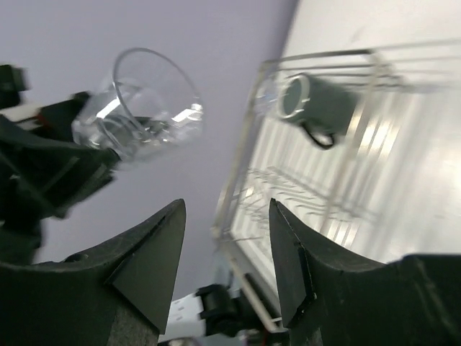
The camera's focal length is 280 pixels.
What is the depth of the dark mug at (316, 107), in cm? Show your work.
Actual span ≈ 8.8 cm
Opposite edges: (302, 127), (333, 83)
Span in pixels = √((333 − 302)² + (127 − 83)²) = 54 px
Depth = focal length × actual span / span in pixels = 280 × 8.8 / 54 = 45.6 cm
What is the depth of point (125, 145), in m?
0.221
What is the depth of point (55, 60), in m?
0.584
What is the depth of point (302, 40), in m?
0.663
